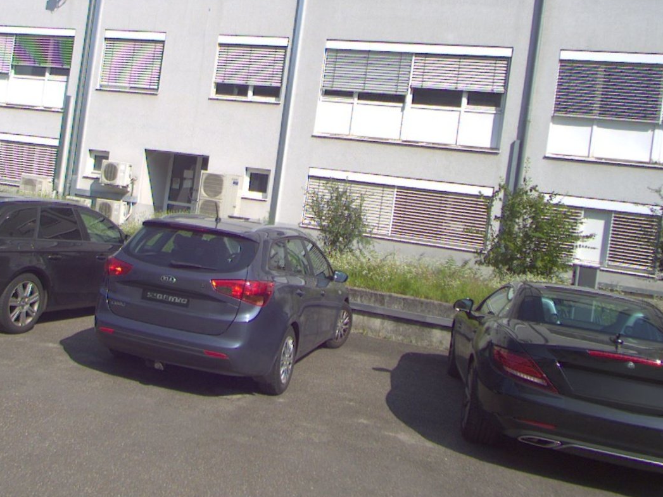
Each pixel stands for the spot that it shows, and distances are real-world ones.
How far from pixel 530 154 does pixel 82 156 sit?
1144cm

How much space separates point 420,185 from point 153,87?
745 cm

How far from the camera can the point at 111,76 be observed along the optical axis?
16520 millimetres

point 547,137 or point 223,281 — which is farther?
point 547,137

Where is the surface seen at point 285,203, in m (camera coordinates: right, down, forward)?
(-1.17, -1.08, 15.61)

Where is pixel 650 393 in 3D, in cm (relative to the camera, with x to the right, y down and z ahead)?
(212, 94, 469)

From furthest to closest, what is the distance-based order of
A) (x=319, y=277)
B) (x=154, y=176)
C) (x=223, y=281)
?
(x=154, y=176) > (x=319, y=277) > (x=223, y=281)

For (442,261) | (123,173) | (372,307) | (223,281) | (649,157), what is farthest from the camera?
(123,173)

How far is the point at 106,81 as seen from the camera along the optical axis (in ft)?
54.4

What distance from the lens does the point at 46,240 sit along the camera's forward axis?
6.59 meters

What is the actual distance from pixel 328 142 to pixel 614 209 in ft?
20.8

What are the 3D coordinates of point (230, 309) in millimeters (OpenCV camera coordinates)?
(-823, 480, 5025)

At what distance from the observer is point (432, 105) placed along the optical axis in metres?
18.5

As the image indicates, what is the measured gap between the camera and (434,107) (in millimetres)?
15147

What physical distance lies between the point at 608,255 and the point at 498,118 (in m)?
3.68

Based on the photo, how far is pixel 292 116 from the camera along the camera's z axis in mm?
15564

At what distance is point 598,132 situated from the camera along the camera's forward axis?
1462cm

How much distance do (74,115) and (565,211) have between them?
1260 cm

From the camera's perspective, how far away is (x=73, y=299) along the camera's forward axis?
7158 mm

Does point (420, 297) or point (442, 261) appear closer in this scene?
point (420, 297)

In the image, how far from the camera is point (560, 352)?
4747mm

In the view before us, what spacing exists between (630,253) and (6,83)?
16786mm

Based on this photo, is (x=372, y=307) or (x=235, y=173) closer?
(x=372, y=307)
